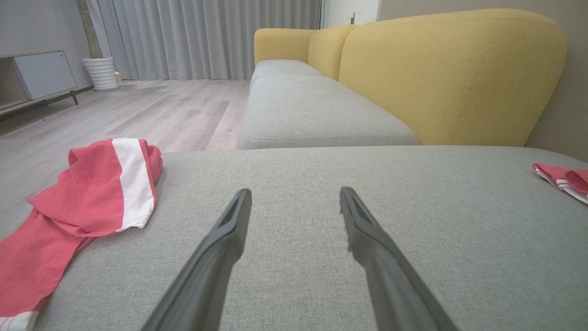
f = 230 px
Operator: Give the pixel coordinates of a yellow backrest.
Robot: 450,77
